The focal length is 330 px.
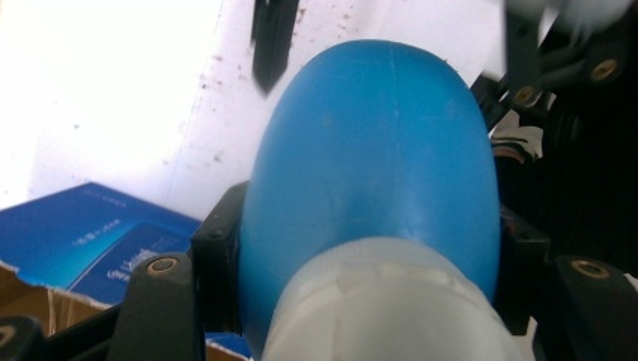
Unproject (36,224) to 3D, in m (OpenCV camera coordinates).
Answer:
(-0.231, 0.036, 0.265)

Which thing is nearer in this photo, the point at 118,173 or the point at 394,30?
the point at 394,30

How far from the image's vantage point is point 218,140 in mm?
349

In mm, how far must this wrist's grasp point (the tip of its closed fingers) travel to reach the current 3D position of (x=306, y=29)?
258

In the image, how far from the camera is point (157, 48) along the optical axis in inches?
12.89

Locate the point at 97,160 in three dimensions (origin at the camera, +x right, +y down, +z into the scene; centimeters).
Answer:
(-24.6, -2.3, 35.9)

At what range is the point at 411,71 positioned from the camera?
77 millimetres

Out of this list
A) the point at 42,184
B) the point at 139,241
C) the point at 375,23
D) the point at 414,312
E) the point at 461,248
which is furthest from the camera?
the point at 42,184

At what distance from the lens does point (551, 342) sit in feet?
0.210

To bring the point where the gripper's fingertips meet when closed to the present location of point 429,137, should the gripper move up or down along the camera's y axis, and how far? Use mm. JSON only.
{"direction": "up", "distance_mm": 17}

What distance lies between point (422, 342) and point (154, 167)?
1.223 feet

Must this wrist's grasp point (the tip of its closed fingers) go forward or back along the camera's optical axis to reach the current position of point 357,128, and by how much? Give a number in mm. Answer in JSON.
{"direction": "back", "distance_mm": 42}

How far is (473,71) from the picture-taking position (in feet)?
1.064

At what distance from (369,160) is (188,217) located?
1.124ft

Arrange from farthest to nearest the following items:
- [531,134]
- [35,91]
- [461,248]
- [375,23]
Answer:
1. [531,134]
2. [35,91]
3. [375,23]
4. [461,248]

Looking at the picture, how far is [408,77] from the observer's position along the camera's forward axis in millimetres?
76

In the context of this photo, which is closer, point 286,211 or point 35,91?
point 286,211

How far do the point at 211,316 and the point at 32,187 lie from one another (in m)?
0.420

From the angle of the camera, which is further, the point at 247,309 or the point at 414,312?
the point at 247,309

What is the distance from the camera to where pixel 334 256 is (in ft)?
0.198

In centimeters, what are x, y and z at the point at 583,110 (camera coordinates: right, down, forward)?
(40.9, -11.0, 50.3)

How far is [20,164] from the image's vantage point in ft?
1.189

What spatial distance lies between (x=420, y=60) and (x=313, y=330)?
0.066 metres

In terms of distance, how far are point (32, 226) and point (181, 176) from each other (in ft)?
0.438

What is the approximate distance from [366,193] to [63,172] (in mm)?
419

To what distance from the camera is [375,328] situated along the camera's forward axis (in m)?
0.046

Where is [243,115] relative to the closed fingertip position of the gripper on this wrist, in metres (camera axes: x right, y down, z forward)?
(-0.090, -0.077, 0.228)
